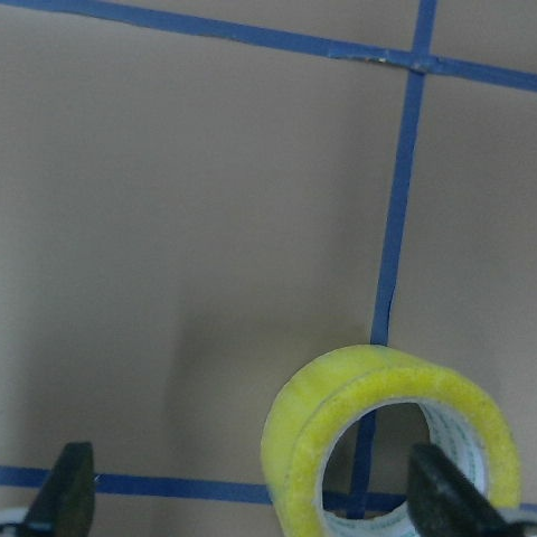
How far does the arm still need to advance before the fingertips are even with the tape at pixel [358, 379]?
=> It's 2.8 inches.
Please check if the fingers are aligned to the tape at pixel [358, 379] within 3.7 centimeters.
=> Nope.
